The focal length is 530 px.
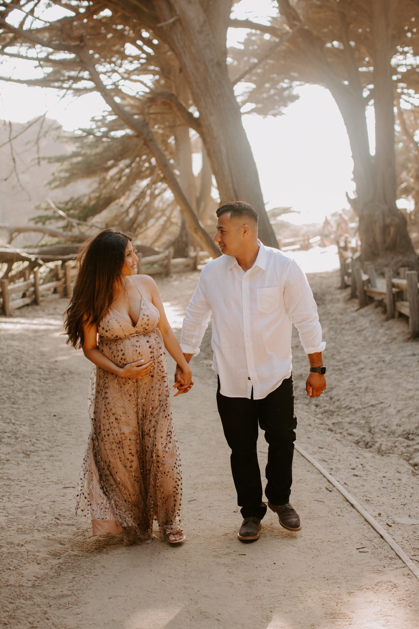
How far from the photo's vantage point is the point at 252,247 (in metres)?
3.16

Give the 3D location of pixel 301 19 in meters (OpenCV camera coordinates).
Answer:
(1.84, -5.94, 10.62)

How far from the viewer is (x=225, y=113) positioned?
8445mm

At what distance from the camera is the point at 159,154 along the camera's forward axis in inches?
356

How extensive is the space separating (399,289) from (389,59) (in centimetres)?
689

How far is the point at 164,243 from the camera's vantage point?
28.2m

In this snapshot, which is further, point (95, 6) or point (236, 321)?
point (95, 6)

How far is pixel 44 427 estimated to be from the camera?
5.52 m

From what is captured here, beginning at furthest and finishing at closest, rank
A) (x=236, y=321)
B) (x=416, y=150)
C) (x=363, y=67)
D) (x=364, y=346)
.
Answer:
(x=416, y=150) > (x=363, y=67) > (x=364, y=346) > (x=236, y=321)

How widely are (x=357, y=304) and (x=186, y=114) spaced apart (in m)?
5.14

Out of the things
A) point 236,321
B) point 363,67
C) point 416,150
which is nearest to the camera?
point 236,321

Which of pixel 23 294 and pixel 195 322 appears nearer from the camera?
pixel 195 322

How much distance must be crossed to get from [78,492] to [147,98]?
26.9 ft

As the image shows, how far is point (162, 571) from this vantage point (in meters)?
2.83

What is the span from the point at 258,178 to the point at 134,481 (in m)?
6.60

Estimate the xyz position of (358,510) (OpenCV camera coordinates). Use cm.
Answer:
(100, 131, 354)

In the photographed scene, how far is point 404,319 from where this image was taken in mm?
8289

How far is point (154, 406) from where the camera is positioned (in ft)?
10.2

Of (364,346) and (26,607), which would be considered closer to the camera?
(26,607)

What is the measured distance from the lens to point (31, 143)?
5516 cm

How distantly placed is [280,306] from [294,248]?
1142 inches

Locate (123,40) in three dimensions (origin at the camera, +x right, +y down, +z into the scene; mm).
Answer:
(-1646, -5218, 10047)

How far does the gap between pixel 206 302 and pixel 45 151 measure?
65.6 meters
